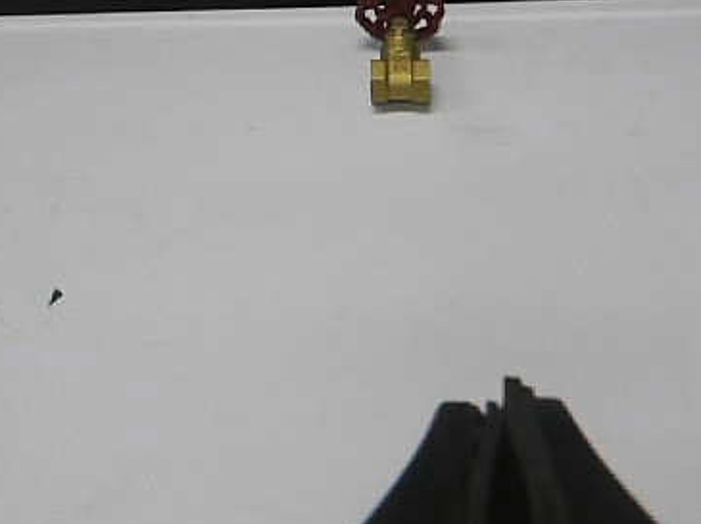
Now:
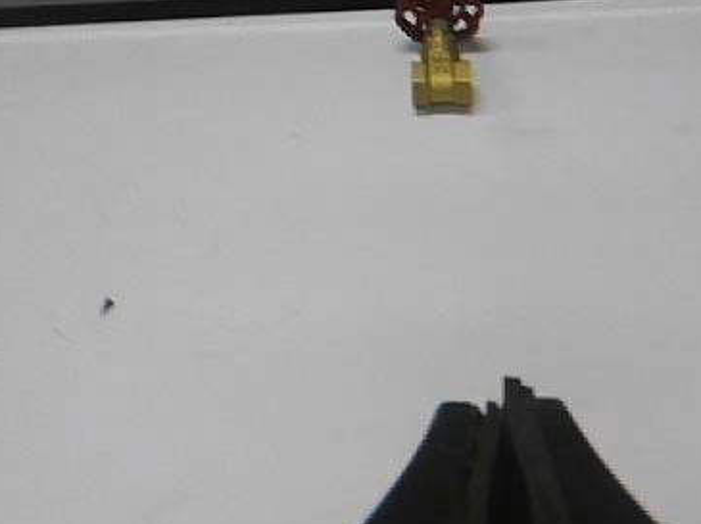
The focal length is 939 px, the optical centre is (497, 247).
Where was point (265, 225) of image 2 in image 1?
[221, 218]
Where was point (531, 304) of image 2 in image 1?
[481, 299]
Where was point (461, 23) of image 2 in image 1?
[422, 22]
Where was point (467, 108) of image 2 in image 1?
[425, 106]
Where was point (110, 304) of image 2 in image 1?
[59, 295]
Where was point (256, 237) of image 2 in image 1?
[211, 229]
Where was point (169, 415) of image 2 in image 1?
[120, 404]
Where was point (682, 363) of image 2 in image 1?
[626, 358]
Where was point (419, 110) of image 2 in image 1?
[377, 107]
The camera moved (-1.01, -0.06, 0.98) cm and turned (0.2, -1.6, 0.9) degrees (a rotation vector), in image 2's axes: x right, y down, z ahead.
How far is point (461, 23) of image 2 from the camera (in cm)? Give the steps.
Match in image 1: (422, 22)
Lens distortion: small
Corrected for the turn = (422, 22) rotated by (-0.2, 1.6, -0.9) degrees = (445, 27)
Shift in x = 445 - 461 = -16 px
Pixels from centre = 445 - 497 = -52 px
Depth = (focal length · move right - pixels from centre · move ahead) / shift = (939 · (-1.01) - (-52) · 0.98) / (-16) = (-948.39 - (-50.96)) / (-16) = -897.43 / (-16) = 56.1 cm
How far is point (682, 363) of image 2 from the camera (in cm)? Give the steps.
Match in image 1: (626, 358)
Lens distortion: small
Corrected for the turn = (626, 358) rotated by (-0.2, 1.6, -0.9) degrees = (655, 360)
Shift in x = 655 - 682 = -27 px
Pixels from centre = 655 - 497 = 158 px
Depth = (focal length · move right - pixels from centre · move ahead) / shift = (939 · (-1.01) - 158 · 0.98) / (-27) = (-948.39 - 154.84) / (-27) = -1103.23 / (-27) = 40.9 cm
